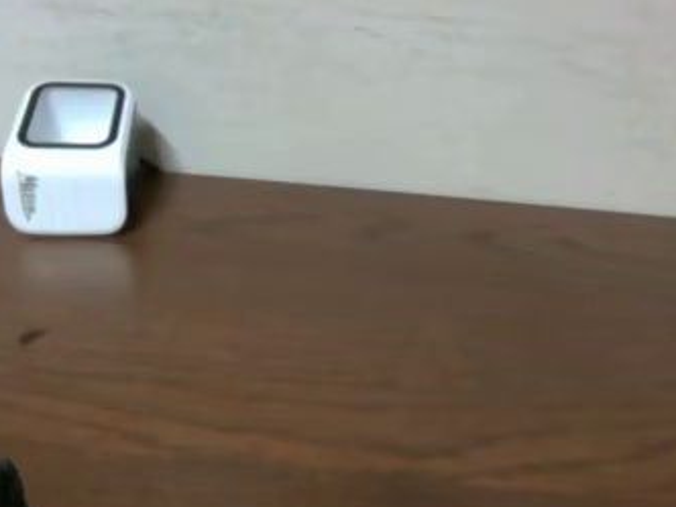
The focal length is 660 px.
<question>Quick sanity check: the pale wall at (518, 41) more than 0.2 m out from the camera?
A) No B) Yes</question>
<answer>B) Yes</answer>
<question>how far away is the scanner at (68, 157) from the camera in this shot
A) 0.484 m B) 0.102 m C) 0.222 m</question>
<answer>A) 0.484 m</answer>
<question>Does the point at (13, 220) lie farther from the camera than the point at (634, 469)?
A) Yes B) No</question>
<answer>A) Yes</answer>
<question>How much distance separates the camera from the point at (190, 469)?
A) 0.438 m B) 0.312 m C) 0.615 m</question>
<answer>B) 0.312 m</answer>
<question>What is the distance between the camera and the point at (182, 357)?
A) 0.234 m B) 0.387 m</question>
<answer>B) 0.387 m</answer>
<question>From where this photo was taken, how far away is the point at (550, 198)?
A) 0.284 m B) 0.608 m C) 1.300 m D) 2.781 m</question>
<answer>B) 0.608 m</answer>
